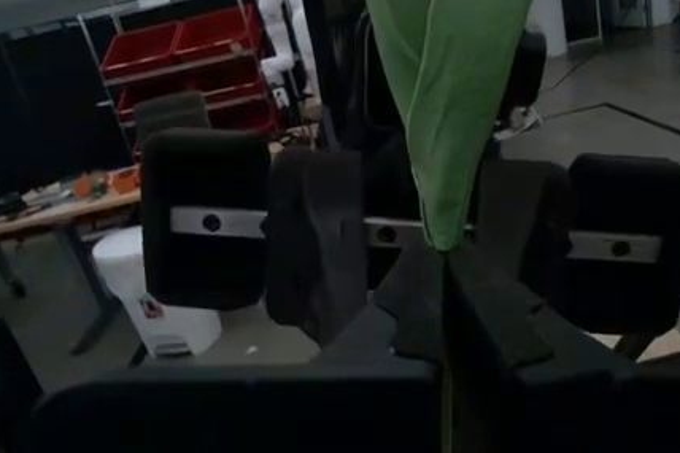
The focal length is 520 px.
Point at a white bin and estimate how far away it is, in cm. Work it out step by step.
Pixel: (178, 329)
Opposite edges: (100, 241), (200, 351)
Apparent size = sqrt((200 - 100)**2 + (351 - 241)**2) = 149 px
Real size ~ 69.6 cm
Depth = focal length * real size / apparent size = 520 * 69.6 / 149 = 242.9 cm
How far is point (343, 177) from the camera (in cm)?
15.8
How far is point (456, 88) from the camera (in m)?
0.10
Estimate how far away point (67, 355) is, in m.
2.65
